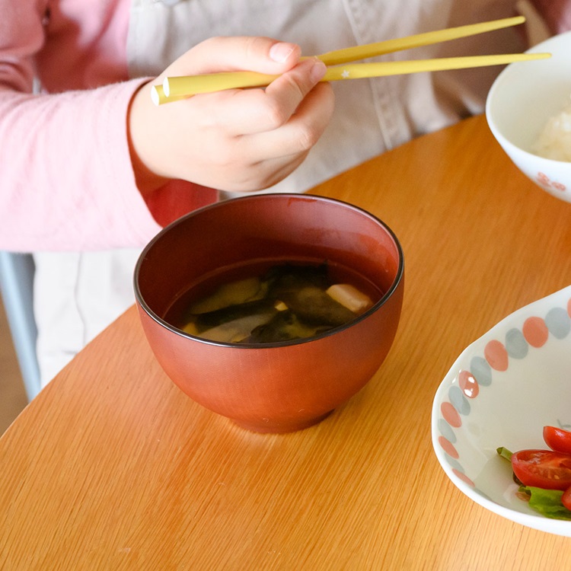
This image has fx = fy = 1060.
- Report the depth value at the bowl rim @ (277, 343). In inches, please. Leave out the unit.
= 15.4
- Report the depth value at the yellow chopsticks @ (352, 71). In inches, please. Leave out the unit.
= 18.2
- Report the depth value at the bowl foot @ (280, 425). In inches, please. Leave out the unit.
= 16.9
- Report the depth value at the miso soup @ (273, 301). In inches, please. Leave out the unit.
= 18.0
